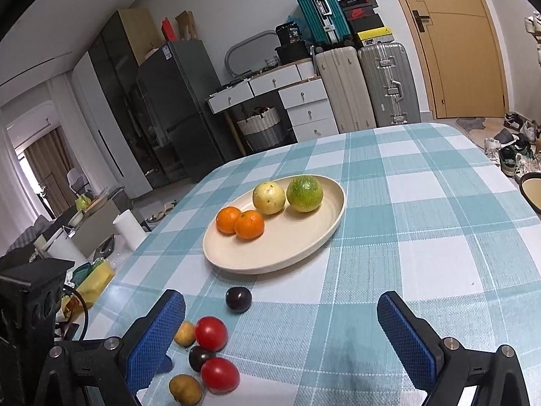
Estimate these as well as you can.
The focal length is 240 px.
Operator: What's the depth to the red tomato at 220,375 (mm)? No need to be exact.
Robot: Approx. 143 mm
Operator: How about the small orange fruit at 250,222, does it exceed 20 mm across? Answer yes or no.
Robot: Yes
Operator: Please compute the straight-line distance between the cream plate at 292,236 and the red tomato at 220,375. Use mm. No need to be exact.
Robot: Approx. 184 mm
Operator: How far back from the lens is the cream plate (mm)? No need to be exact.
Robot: Approx. 288 mm
